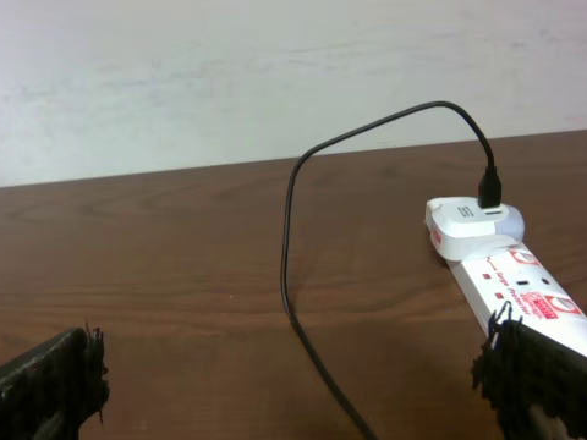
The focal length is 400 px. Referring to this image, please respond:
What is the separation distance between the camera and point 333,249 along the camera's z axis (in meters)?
0.410

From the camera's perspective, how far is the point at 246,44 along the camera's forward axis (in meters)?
0.538

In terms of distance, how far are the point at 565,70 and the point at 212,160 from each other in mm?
527

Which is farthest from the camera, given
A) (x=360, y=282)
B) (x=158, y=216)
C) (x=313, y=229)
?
(x=158, y=216)

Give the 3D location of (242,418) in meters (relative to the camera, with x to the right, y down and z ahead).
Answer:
(-0.034, 0.133, 0.265)

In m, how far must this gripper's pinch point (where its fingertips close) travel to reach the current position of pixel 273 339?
0.233

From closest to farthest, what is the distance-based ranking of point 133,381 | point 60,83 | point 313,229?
point 133,381
point 313,229
point 60,83

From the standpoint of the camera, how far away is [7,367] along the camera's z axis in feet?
0.233

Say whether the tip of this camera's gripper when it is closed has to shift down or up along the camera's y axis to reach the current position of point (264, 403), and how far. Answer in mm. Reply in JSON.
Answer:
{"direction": "down", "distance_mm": 92}

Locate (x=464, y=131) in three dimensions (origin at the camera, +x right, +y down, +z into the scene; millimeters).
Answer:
(258, -134, 603)

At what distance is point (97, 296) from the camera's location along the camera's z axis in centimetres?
38.9

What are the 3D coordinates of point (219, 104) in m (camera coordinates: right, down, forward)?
(-0.109, -0.170, 0.580)

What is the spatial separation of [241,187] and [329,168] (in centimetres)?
13.1

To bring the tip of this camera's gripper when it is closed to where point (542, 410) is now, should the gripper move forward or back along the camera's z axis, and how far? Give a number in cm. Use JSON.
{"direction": "back", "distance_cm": 2.4}

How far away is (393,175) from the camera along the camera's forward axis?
21.10 inches

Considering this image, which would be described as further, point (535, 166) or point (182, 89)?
point (182, 89)

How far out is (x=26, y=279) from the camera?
1.406ft

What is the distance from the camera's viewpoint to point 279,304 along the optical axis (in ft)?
1.155

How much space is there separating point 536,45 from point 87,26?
0.609 metres

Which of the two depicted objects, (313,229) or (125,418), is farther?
(313,229)

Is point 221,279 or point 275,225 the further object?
point 275,225

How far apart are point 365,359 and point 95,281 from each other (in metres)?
0.288

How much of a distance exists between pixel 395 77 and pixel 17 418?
580mm

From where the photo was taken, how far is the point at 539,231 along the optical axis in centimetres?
40.2

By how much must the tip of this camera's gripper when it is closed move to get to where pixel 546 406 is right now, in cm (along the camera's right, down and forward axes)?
(4.7, -0.2, -2.5)

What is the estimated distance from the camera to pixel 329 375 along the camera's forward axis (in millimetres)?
285

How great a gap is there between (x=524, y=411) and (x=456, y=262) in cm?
28.4
